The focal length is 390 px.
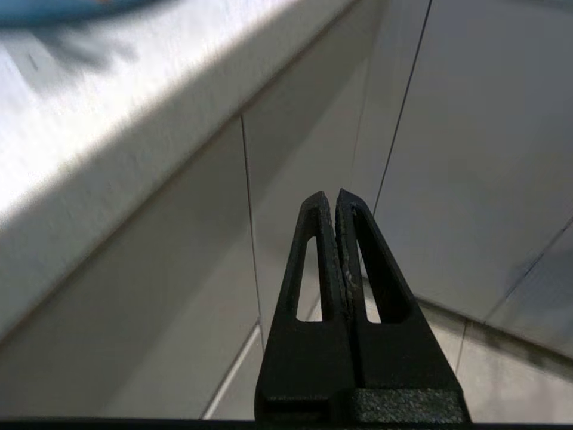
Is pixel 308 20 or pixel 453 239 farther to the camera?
pixel 453 239

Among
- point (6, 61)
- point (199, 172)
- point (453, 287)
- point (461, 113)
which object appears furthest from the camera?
point (453, 287)

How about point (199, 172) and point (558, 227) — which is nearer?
point (199, 172)

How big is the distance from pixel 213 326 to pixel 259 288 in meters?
0.104

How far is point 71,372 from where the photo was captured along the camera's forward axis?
23.2 centimetres

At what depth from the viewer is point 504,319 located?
867 millimetres

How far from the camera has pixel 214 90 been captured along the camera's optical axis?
233 mm

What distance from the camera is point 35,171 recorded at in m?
0.148

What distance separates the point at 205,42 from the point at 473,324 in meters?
1.018

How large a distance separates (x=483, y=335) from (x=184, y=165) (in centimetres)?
98.2

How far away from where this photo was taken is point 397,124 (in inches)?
25.69

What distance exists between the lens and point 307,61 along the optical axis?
0.381 metres

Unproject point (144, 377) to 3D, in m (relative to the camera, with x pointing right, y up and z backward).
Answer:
(-0.114, -0.130, -0.308)

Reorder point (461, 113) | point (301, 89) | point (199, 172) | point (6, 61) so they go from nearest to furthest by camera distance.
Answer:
point (6, 61) < point (199, 172) < point (301, 89) < point (461, 113)

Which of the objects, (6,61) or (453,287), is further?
(453,287)

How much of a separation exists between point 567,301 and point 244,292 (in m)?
0.683

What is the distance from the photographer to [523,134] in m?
0.566

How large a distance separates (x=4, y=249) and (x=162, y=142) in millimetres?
89

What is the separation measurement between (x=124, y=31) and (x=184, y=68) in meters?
0.050

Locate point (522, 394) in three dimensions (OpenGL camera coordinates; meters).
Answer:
(0.559, -0.426, -0.892)

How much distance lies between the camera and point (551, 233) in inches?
26.00

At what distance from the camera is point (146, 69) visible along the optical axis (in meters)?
0.195

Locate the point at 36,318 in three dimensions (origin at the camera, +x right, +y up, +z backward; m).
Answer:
(-0.126, -0.052, -0.195)
